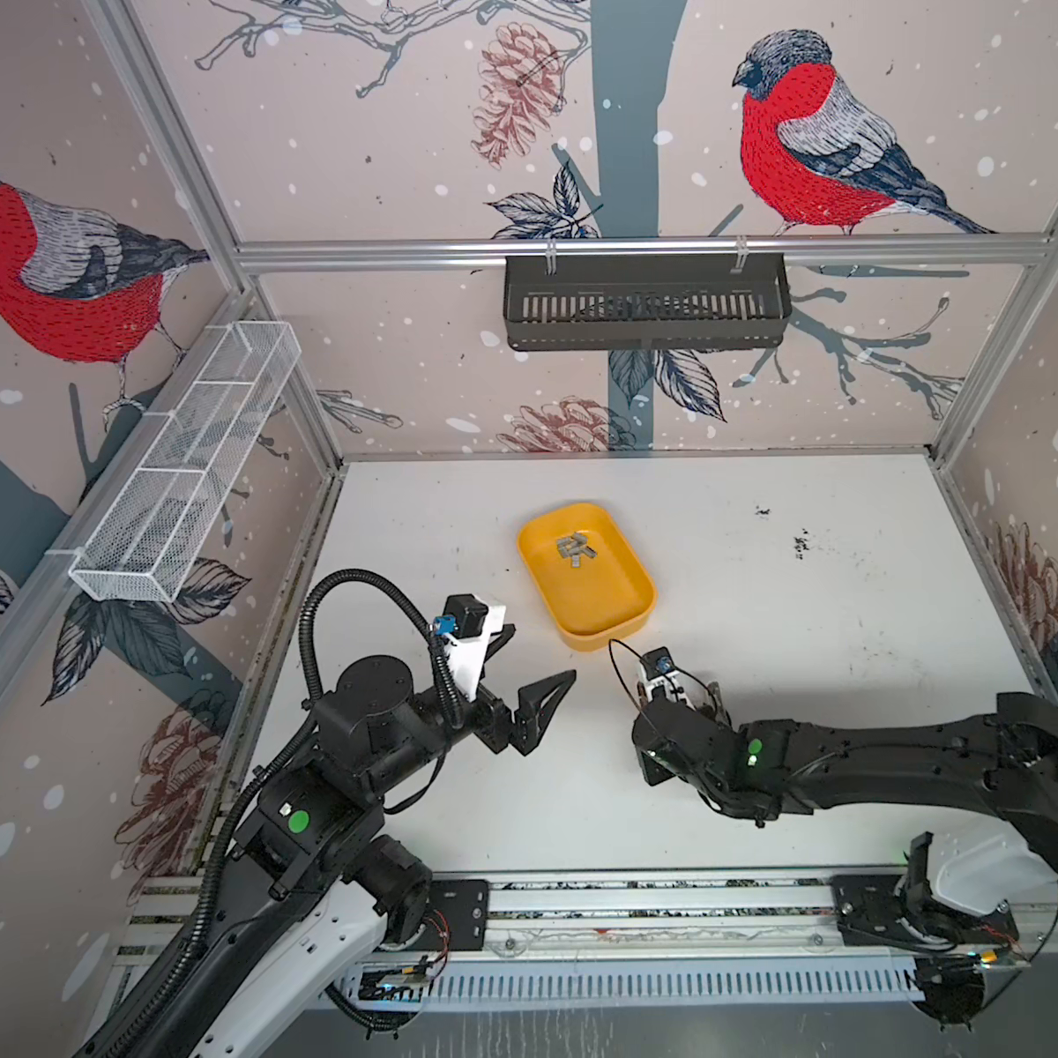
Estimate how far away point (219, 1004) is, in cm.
45.7
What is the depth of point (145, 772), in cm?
78.6
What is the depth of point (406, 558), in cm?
109.0
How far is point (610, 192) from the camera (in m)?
0.919
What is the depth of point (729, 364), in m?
1.135
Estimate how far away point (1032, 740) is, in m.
0.487
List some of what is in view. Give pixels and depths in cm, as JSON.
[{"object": "white wire mesh shelf", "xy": [142, 547], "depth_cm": 71.1}, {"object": "aluminium rail front", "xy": [750, 919], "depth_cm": 75.9}, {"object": "staple strips pile", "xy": [576, 545], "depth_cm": 109.4}, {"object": "black hanging wire basket", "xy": [742, 301], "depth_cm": 95.2}, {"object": "yellow plastic tray", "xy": [598, 595], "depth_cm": 103.5}]
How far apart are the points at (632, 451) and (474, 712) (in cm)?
77.3
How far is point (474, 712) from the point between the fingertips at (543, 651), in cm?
10.8
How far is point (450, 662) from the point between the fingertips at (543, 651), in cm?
12.7
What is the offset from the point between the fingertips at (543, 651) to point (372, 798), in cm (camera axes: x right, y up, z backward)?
-12.1, -8.0, 16.1
